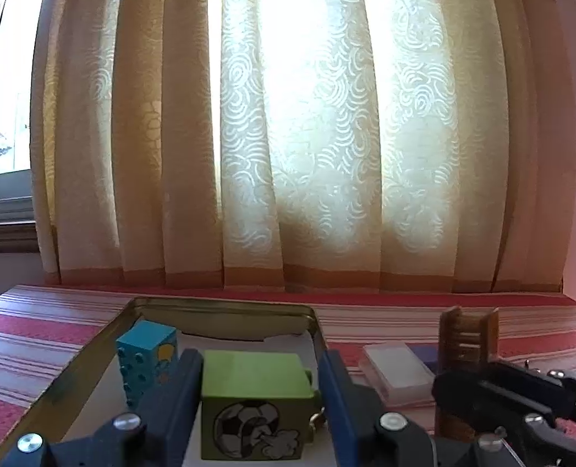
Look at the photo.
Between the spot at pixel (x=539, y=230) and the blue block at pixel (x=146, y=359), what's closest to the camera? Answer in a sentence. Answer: Comparing the spot at pixel (x=539, y=230) with the blue block at pixel (x=146, y=359), the nearer to the camera is the blue block at pixel (x=146, y=359).
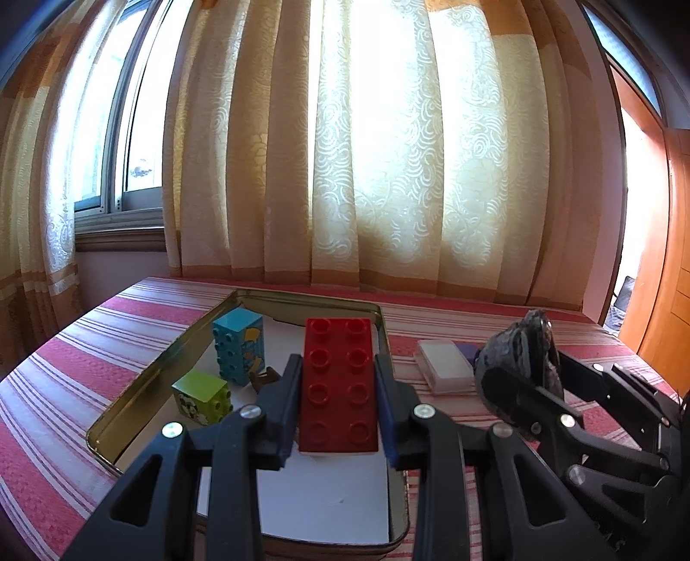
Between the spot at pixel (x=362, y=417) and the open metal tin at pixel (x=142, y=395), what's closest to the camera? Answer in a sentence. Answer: Comparing the spot at pixel (x=362, y=417) with the open metal tin at pixel (x=142, y=395), the nearer to the camera is the spot at pixel (x=362, y=417).
